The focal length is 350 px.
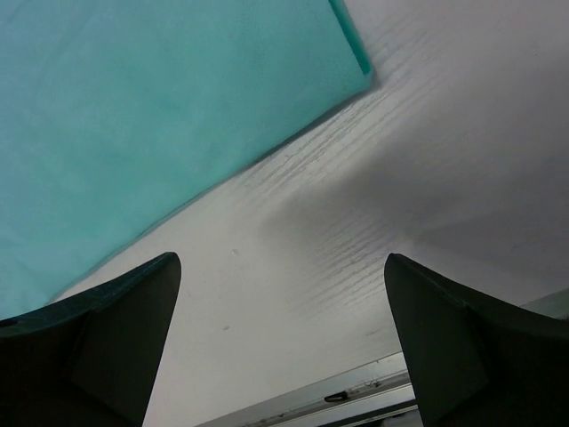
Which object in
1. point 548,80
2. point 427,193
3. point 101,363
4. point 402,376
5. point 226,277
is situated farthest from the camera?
point 226,277

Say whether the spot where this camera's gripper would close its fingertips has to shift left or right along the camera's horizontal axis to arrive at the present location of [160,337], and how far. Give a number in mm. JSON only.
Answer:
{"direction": "left", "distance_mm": 42}

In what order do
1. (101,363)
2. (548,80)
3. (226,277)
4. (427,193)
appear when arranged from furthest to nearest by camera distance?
1. (226,277)
2. (427,193)
3. (548,80)
4. (101,363)

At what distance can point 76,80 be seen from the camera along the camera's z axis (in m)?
0.217

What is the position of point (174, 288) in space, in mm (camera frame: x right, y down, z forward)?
(-44, 31, 143)

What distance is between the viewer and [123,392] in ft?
0.321

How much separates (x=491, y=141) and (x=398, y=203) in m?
0.043

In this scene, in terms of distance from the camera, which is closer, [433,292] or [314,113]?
[433,292]

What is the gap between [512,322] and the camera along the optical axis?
0.073m

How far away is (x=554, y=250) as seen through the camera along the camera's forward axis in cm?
13.5

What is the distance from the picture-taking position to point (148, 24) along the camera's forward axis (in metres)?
0.183

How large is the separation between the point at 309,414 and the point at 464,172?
17.3cm

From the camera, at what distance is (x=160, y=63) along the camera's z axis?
188 mm

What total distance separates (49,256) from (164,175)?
16.0cm

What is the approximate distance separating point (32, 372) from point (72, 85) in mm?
210

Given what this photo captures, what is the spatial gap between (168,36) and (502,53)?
153 mm

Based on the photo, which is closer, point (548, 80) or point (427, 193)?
point (548, 80)

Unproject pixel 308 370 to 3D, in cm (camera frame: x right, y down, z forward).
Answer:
(1.6, 9.4, 20.7)

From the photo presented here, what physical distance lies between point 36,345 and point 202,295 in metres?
0.164

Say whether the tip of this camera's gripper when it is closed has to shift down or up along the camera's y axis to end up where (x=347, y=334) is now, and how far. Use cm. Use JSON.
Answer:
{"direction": "down", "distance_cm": 4.7}

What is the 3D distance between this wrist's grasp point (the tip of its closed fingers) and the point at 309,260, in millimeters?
40

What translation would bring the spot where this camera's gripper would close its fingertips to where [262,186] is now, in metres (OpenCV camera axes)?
(-0.008, -0.032, 0.034)

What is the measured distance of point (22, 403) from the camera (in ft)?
0.208

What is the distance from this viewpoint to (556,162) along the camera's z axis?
0.418ft

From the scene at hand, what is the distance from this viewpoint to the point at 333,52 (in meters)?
0.149

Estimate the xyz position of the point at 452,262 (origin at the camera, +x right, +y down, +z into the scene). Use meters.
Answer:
(0.075, 0.022, 0.154)

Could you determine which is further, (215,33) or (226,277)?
(226,277)
